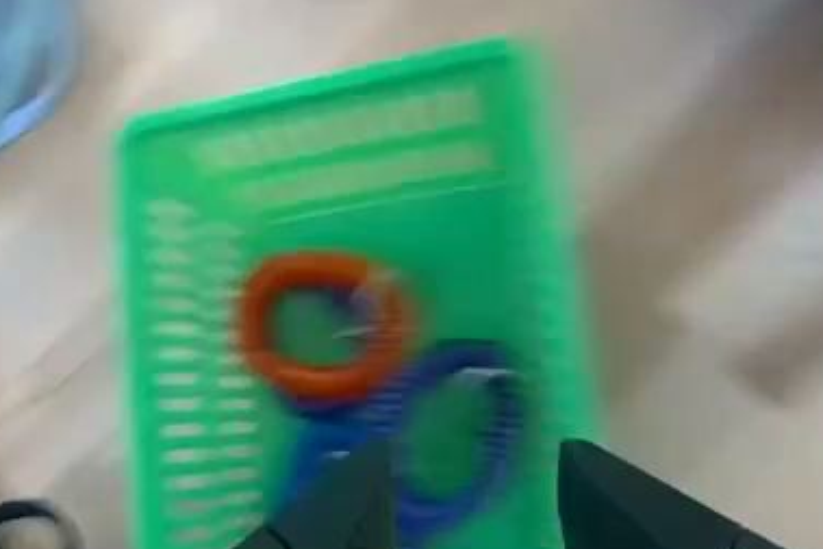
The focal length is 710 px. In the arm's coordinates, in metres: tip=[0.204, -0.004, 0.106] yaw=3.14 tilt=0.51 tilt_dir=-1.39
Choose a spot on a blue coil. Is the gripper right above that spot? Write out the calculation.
Blue coil: pixel (448, 445)
Going straight down, the gripper lands at: (476, 469)
Error right in the image: about -0.009 m
Error up in the image: about 0.007 m
Image right, in the arm's axes = (cos(yaw), sin(yaw)) = (cos(3.14), sin(3.14)) = (-1.000, 0.002)
Image up, in the arm's axes = (-sin(yaw), cos(yaw)) = (-0.002, -1.000)
Move = error right * image right + error up * image up = -0.009 * (-1.000, 0.002) + 0.007 * (-0.002, -1.000) = (0.009, -0.007) m
New position = tip + move = (0.204, -0.004) + (0.009, -0.007) = (0.213, -0.011) m
Distance to move = sqrt(0.009^2 + (-0.007)^2) = 0.011 m
Lined up (within 0.02 m)? 0.011 < 0.02, so yes
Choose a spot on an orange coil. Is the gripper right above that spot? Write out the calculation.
Orange coil: pixel (322, 328)
Going straight down, the gripper lands at: (476, 469)
Error right in the image: about -0.048 m
Error up in the image: about 0.044 m
Image right, in the arm's axes = (cos(yaw), sin(yaw)) = (cos(3.14), sin(3.14)) = (-1.000, 0.002)
Image up, in the arm's axes = (-sin(yaw), cos(yaw)) = (-0.002, -1.000)
Move = error right * image right + error up * image up = -0.048 * (-1.000, 0.002) + 0.044 * (-0.002, -1.000) = (0.048, -0.044) m
New position = tip + move = (0.204, -0.004) + (0.048, -0.044) = (0.252, -0.048) m
Distance to move = sqrt(0.048^2 + (-0.044)^2) = 0.065 m
Lined up (within 0.02 m)? 0.065 >= 0.02, so no
